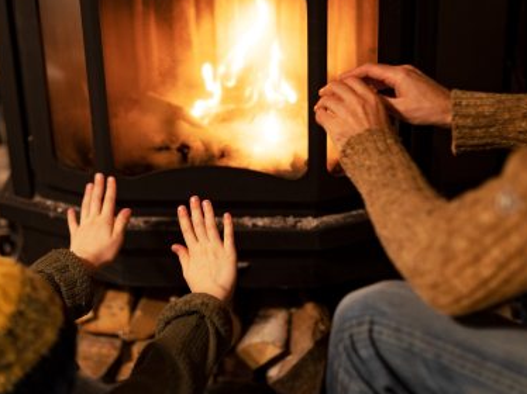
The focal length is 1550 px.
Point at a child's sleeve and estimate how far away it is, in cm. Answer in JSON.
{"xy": [68, 279], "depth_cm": 214.1}
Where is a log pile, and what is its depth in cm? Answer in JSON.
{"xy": [250, 362], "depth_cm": 253.2}
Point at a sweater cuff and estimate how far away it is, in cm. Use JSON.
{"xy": [203, 310], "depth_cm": 205.9}
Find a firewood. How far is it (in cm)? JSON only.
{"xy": [303, 356], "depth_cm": 251.8}
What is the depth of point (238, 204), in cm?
251.1
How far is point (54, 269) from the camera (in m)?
2.140
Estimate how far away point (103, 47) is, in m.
2.440
